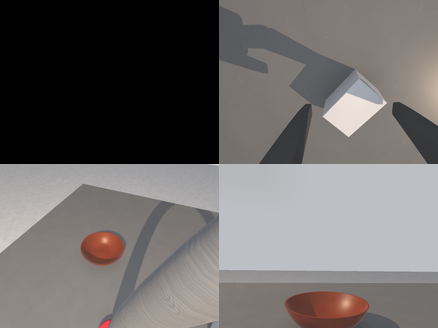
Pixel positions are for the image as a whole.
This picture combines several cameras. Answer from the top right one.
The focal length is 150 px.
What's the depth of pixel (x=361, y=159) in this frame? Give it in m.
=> 0.235 m
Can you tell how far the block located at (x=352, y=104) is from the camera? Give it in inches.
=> 6.2 in
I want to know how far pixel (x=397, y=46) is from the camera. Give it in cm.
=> 18.0 cm
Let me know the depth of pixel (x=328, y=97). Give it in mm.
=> 206 mm
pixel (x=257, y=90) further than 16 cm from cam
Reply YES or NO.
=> YES
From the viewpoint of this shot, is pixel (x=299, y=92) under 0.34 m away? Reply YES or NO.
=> YES
